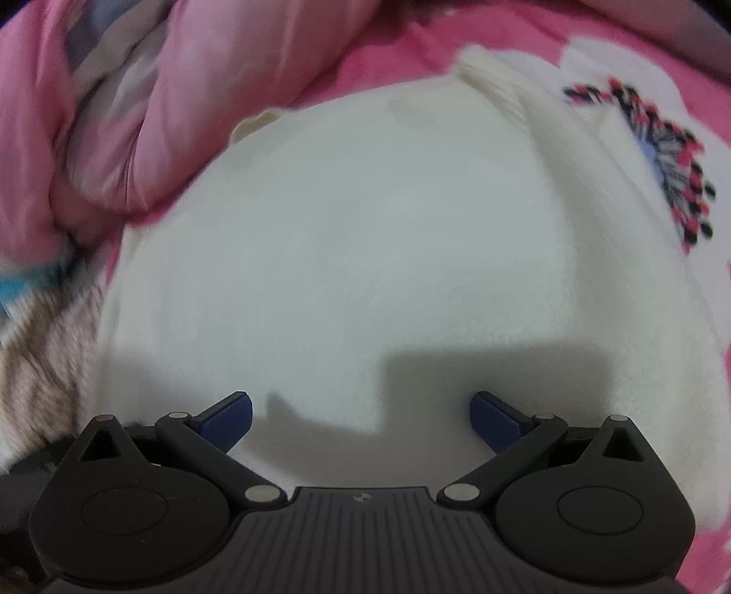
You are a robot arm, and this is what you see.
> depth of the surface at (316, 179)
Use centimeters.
~20cm.
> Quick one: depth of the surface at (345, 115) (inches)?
~8in.
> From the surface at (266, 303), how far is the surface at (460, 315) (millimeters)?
~112mm.
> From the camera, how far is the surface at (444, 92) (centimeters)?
~18cm.
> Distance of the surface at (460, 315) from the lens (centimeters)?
~15cm.
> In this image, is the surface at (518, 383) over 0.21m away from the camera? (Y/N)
N.
